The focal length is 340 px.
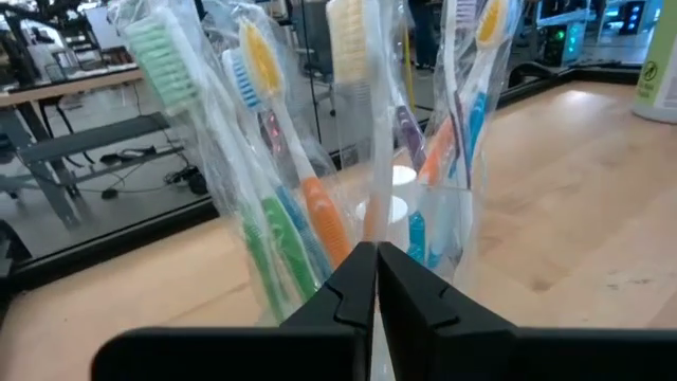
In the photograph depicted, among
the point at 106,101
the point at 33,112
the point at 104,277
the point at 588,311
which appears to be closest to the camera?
the point at 588,311

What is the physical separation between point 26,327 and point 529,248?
1.226 ft

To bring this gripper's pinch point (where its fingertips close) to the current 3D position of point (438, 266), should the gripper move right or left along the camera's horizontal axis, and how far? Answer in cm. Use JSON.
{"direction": "right", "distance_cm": 4.8}

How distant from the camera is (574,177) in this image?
1.088 ft

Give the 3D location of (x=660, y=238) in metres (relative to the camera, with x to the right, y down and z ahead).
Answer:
(0.230, 0.032, 0.244)

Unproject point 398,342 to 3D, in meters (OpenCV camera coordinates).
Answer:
(0.013, 0.035, 0.081)

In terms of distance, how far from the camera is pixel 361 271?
0.083m

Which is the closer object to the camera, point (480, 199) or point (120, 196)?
point (480, 199)

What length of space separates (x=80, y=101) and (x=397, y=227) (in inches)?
150.08

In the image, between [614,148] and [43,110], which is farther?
[43,110]

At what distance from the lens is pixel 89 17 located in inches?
89.09

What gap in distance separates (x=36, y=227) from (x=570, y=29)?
211.73 inches

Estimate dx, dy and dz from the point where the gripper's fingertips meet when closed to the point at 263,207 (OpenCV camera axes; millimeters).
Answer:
(-40, -14, 22)

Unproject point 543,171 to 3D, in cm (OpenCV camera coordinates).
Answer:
(20.6, -2.2, 34.8)

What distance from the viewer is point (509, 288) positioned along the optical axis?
0.222 meters

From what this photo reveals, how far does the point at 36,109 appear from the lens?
2240 millimetres

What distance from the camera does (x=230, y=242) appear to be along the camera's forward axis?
12.25 inches

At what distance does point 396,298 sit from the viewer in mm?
81

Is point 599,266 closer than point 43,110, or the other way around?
point 599,266

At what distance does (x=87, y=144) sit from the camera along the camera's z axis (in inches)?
82.49

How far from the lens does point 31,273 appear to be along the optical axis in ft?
0.926

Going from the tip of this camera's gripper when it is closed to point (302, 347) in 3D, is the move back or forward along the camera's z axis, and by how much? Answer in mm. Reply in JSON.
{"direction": "back", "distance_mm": 74}

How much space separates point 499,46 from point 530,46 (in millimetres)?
4802

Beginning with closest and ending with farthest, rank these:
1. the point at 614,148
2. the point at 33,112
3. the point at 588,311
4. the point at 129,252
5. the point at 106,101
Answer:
1. the point at 588,311
2. the point at 129,252
3. the point at 614,148
4. the point at 33,112
5. the point at 106,101

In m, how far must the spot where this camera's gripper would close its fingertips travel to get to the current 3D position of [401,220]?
0.035

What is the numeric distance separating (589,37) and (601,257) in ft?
19.241
